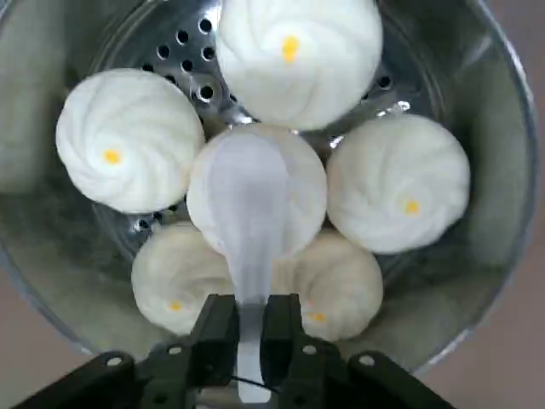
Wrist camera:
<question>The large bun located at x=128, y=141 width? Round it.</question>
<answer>7 cm</answer>
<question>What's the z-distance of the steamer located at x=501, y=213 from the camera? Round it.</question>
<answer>15 cm</answer>
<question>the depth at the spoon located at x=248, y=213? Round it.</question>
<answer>14 cm</answer>
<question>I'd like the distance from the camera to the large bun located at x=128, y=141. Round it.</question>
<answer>16 cm</answer>
